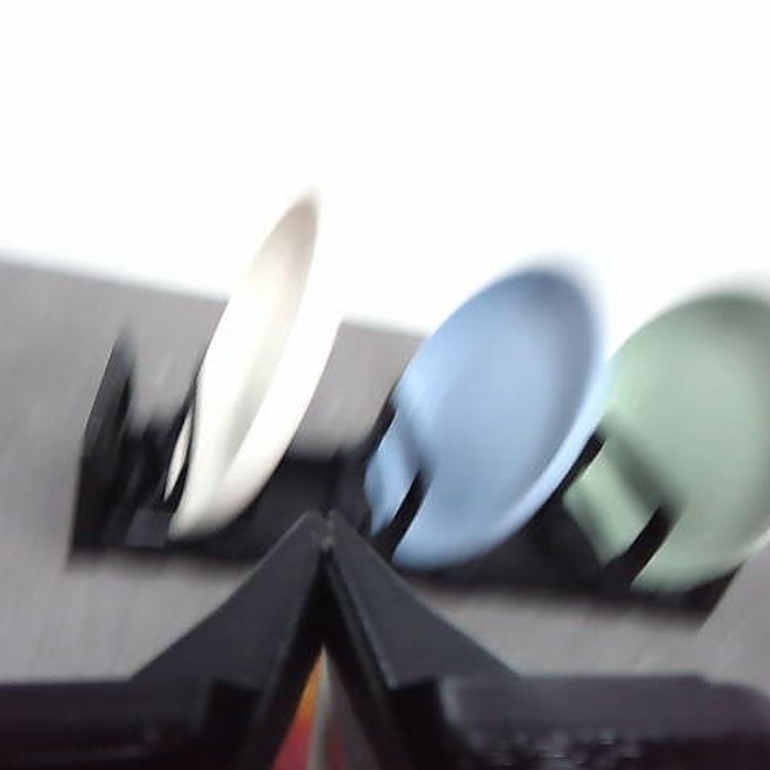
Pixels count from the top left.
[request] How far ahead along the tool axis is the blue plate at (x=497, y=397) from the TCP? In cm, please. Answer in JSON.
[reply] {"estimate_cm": 33.7}
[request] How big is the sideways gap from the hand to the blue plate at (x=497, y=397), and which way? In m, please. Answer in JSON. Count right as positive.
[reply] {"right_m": 0.113}
